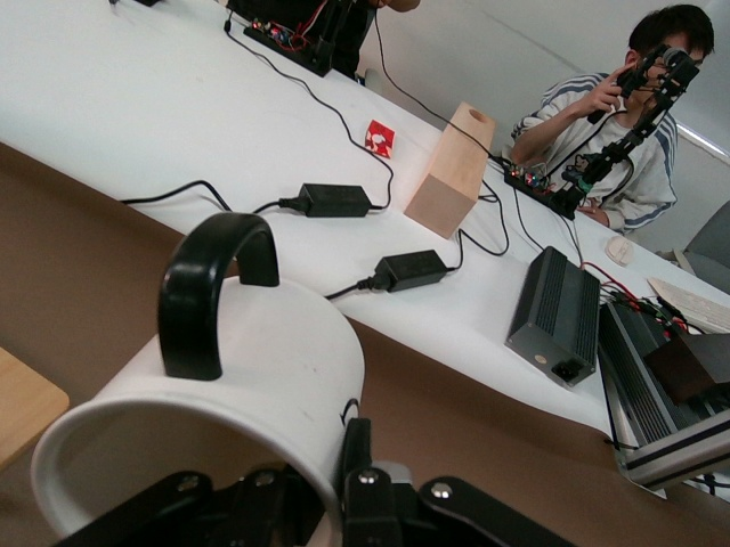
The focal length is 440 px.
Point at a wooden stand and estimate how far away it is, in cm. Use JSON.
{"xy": [447, 194], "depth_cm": 72.6}
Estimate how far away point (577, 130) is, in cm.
141.4
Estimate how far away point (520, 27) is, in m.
1.700
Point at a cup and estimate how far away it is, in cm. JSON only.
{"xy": [246, 382], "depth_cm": 11.9}
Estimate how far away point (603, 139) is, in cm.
143.6
